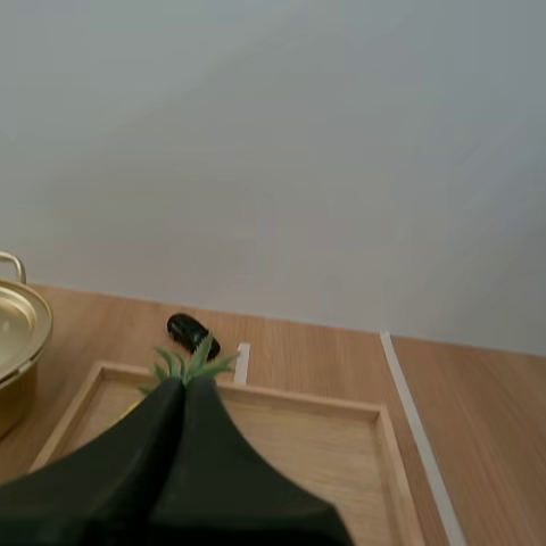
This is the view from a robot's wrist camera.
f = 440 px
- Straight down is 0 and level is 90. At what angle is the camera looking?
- 63 degrees
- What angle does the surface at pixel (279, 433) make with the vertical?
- 89 degrees
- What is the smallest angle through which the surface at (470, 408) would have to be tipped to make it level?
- 0 degrees
